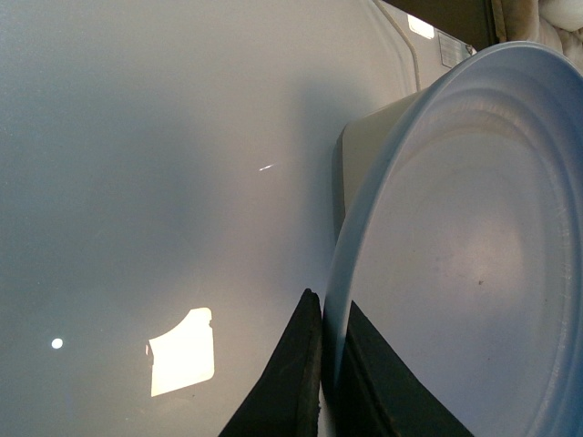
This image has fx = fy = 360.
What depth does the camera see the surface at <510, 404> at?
16.5 cm
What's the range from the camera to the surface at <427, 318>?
13.6 cm
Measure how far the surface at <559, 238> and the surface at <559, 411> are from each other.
8.5 cm
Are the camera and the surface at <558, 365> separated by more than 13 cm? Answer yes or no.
yes
